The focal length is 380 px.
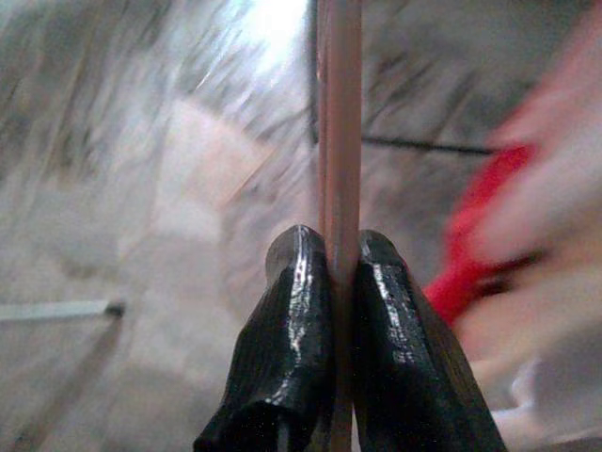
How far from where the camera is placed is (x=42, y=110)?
1003 mm

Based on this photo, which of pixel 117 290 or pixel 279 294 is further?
pixel 117 290

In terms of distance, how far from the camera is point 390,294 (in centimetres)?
6.6

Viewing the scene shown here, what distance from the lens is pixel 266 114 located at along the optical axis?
943 mm

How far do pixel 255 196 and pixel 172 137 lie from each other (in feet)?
0.893

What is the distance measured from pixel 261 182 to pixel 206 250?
0.645 feet

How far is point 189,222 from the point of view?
0.839 meters

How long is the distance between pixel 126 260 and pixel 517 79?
1008 millimetres

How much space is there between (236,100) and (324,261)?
0.963 m

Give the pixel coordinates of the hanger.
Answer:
[339, 122]

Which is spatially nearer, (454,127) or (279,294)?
(279,294)

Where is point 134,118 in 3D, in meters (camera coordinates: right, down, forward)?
(-0.422, -0.264, 0.966)

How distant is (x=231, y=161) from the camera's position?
0.893 meters

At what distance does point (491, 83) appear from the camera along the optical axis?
0.927 meters

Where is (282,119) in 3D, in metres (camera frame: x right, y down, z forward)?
(-0.044, -0.252, 0.934)

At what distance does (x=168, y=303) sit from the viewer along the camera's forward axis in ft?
2.533

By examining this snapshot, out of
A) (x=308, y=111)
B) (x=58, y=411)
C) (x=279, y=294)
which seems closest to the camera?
(x=279, y=294)

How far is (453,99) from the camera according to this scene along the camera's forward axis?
918 mm
